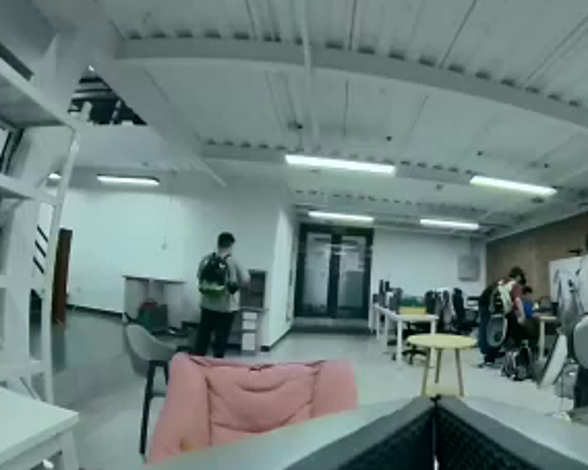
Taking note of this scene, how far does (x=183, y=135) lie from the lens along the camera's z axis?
4.114 m

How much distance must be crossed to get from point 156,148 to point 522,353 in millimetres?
6024

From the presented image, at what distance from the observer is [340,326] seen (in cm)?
589.0

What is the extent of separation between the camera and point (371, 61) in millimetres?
2266

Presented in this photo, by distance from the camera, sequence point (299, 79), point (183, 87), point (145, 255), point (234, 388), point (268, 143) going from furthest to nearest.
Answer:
point (145, 255)
point (268, 143)
point (183, 87)
point (299, 79)
point (234, 388)

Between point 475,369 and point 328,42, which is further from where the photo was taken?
point 475,369

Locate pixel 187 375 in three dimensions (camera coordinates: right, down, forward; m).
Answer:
(-0.381, 0.457, 1.081)

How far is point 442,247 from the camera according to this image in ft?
17.403

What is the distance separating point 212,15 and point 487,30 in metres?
2.013

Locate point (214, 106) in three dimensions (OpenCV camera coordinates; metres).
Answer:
(-0.941, -1.393, 3.616)

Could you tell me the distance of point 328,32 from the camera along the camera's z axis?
2182 millimetres

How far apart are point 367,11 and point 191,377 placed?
2.280m

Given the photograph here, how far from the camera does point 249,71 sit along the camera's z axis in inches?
112.99

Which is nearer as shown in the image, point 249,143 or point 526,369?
point 526,369

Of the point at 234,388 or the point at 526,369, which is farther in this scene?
the point at 526,369

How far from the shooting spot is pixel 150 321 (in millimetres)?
4593

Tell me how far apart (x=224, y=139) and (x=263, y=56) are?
2200 mm

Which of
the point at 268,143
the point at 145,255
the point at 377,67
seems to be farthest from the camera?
the point at 145,255

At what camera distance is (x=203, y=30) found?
7.943ft

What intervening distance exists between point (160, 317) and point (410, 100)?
4383 millimetres

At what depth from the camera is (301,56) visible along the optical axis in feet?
7.666

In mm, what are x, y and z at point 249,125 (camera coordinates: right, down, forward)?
(-580, -1302, 3935)

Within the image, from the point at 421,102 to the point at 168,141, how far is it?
116.90 inches
